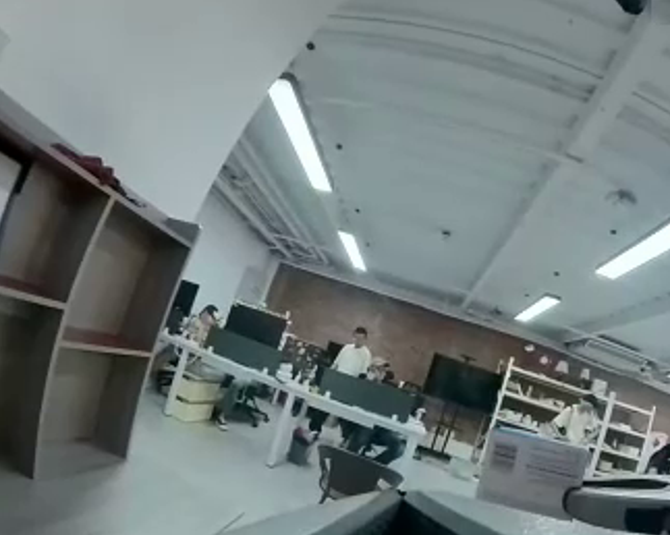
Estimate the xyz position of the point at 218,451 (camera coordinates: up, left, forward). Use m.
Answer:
(-1.532, 1.073, 2.400)

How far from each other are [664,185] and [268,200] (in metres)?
4.113

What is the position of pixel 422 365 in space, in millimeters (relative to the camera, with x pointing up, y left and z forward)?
(-1405, -1244, 4227)

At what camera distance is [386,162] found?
113.79 inches

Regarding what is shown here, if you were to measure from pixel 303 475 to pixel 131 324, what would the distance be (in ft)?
7.856

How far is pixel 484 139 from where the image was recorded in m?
2.134

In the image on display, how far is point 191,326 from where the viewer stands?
3.185 meters

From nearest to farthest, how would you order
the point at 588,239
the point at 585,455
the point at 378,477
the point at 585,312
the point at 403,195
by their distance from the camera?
the point at 585,455 → the point at 378,477 → the point at 588,239 → the point at 403,195 → the point at 585,312

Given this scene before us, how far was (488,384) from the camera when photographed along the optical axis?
3.941m

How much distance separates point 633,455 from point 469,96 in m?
5.216

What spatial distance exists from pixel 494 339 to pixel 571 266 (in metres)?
1.702

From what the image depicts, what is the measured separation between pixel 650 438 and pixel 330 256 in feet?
18.837

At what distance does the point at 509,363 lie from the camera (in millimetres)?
3895

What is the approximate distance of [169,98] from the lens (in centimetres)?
72.4

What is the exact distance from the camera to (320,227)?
4.734 meters

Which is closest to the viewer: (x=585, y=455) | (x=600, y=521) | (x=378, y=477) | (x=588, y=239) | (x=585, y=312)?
(x=600, y=521)

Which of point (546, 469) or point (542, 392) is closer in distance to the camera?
point (546, 469)

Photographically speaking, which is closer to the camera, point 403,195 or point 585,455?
point 585,455

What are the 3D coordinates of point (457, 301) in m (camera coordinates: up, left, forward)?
(-0.471, -1.821, 4.440)

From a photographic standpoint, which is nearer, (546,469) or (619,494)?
(619,494)

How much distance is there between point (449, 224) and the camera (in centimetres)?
337.8

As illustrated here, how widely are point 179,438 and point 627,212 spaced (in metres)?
4.164

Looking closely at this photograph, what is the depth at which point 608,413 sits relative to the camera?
3.099m
